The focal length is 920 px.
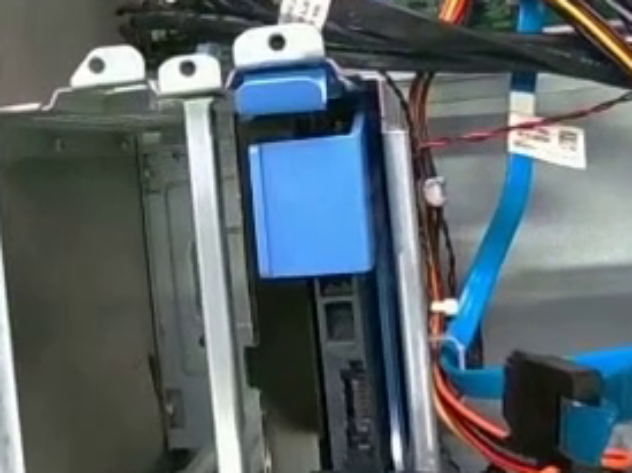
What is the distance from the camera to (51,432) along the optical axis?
0.773 ft

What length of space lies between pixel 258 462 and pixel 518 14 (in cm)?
15.6

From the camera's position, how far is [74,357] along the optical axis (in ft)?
0.850

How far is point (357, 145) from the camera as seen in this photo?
6.86 inches

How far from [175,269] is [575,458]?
0.193 m

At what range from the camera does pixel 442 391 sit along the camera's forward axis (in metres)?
0.241

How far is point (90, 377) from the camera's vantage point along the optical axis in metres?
0.269

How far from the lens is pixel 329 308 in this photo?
0.182 metres

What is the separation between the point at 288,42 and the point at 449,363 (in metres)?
0.109

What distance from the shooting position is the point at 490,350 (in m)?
0.334

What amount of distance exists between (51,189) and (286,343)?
0.334ft

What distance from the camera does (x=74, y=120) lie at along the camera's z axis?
21.4 centimetres

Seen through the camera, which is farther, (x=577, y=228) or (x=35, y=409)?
(x=577, y=228)

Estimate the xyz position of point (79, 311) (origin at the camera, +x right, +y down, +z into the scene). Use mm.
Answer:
(-69, 21, 267)

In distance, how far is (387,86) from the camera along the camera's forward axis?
189 mm

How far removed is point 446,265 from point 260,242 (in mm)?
135

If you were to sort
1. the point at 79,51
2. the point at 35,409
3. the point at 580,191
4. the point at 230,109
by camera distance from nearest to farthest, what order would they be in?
the point at 230,109
the point at 35,409
the point at 79,51
the point at 580,191

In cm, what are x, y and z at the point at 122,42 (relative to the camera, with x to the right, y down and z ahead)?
(-6.6, -6.6, 30.7)

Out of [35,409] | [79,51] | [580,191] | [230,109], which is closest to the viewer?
[230,109]

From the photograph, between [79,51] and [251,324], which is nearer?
[251,324]

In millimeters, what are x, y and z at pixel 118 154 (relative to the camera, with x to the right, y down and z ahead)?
(-69, -29, 316)

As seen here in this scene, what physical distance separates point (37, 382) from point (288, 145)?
10.2 cm

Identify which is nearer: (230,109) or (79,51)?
(230,109)
